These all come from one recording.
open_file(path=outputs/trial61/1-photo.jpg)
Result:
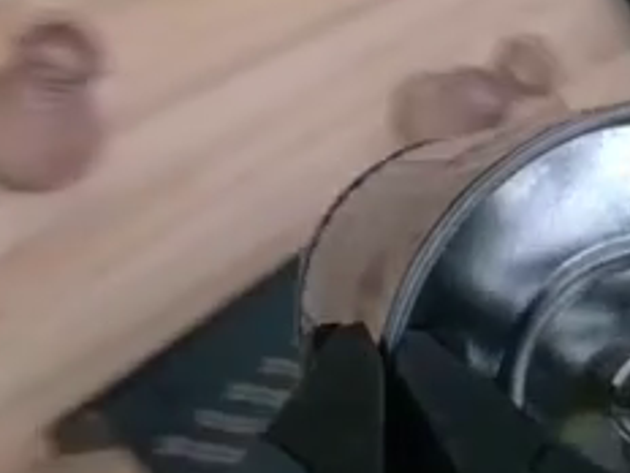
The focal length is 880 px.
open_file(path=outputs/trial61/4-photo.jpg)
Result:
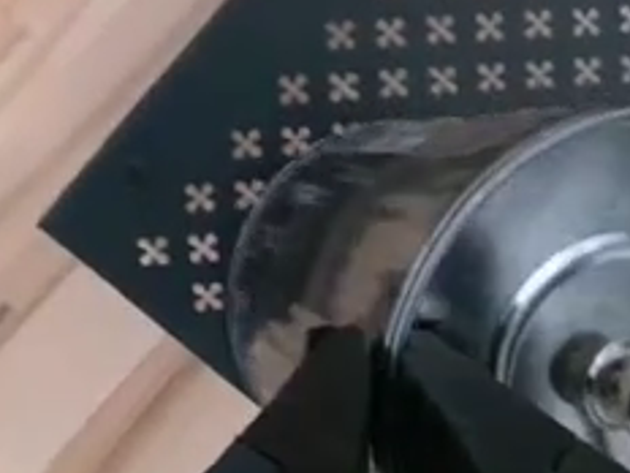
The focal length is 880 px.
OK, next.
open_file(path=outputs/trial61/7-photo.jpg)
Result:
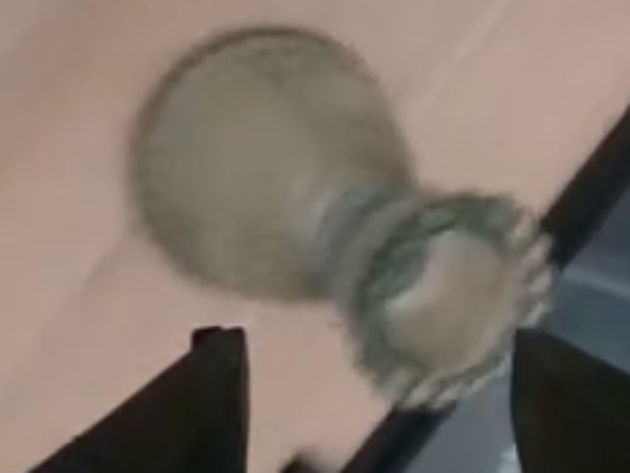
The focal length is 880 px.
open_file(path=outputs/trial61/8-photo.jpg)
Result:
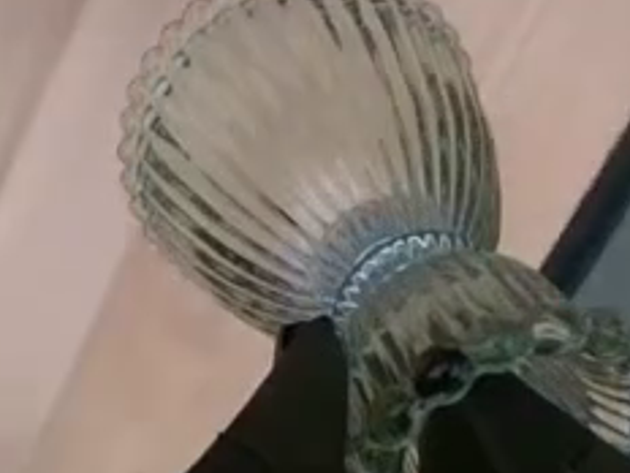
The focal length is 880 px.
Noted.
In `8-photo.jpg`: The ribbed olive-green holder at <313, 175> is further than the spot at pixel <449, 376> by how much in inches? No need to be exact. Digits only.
1

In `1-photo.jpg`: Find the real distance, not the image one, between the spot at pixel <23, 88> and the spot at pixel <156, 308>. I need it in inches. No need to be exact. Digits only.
5

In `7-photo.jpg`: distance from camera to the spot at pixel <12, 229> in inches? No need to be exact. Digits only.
8

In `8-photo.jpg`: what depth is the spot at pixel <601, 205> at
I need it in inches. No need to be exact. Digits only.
14

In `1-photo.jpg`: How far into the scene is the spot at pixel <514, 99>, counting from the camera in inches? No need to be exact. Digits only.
23

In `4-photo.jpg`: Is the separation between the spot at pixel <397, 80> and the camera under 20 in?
yes

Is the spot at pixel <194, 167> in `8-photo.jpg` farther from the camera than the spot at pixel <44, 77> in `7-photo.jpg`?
no

